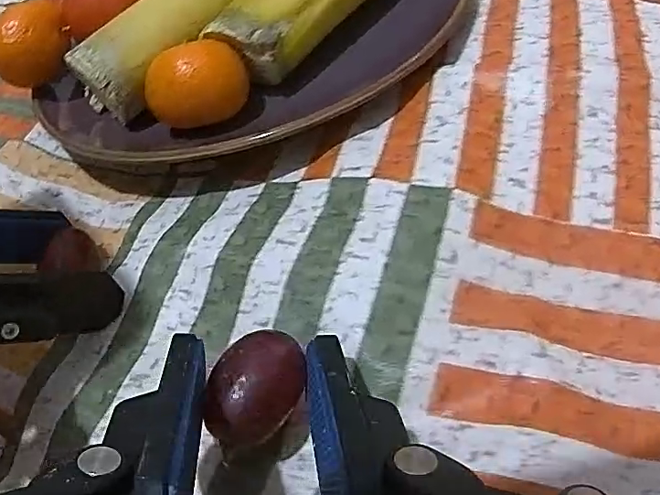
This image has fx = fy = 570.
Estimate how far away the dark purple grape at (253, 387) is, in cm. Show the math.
True span ≈ 2.1 cm
Endpoints: (226, 350), (283, 428)
Span in the image = √((283 - 226)² + (428 - 350)²) = 97 px
Distance from the camera = focal length · true span / span in the image = 570 · 2.1 / 97 = 12.3 cm
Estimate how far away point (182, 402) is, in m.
0.095
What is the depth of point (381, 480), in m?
0.074
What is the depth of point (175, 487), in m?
0.076
